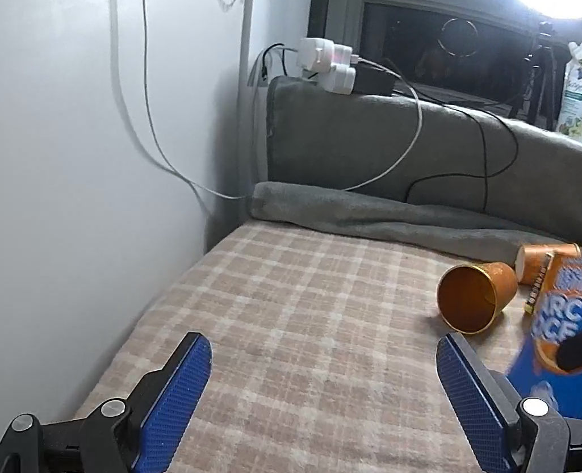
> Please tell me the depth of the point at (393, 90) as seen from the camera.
Approximately 47.4 cm.
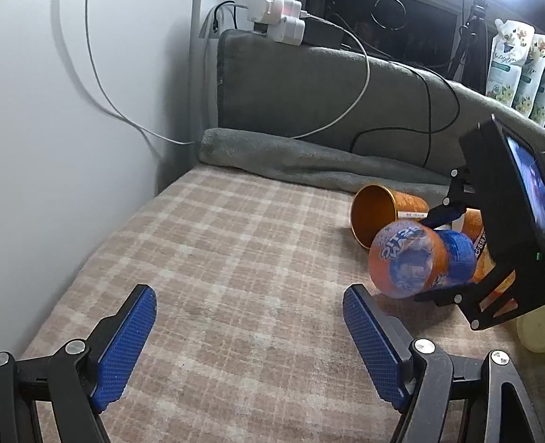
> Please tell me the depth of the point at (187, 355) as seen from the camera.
Approximately 18.9 cm.
